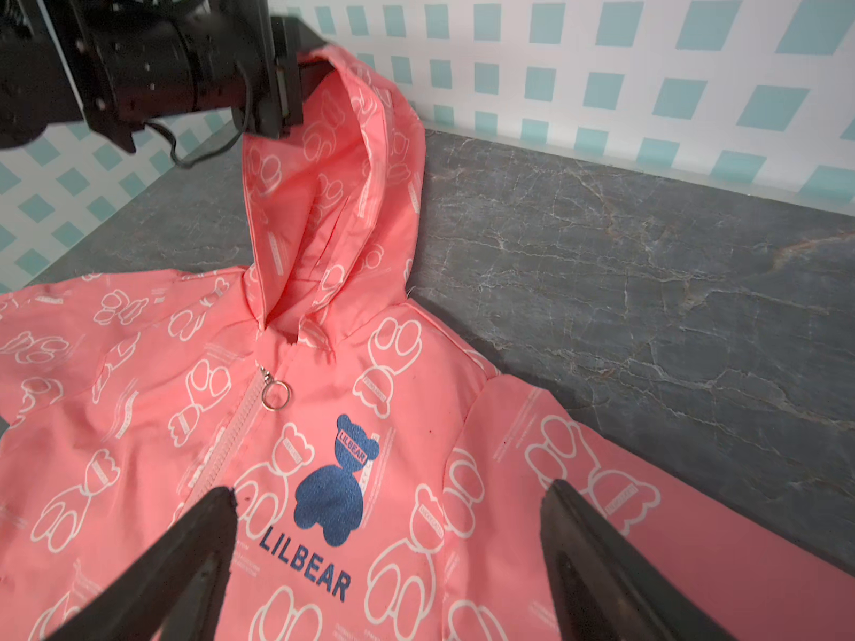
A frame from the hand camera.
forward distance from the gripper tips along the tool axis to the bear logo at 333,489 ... 100 millimeters
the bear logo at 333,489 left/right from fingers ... left by 34 millimeters
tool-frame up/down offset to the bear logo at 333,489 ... down by 115 millimeters
